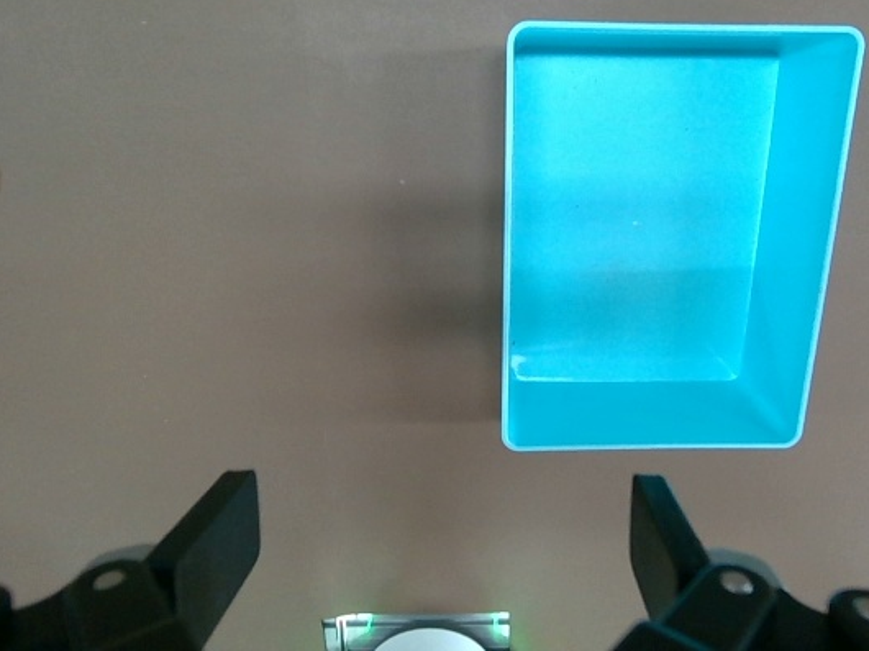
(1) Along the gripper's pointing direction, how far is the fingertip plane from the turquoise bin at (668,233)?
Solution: 0.400 meters
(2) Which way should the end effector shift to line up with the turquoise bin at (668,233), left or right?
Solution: Right
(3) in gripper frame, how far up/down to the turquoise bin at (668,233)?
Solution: Up: 0.037 meters
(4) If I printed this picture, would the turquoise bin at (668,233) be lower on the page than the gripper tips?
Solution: No
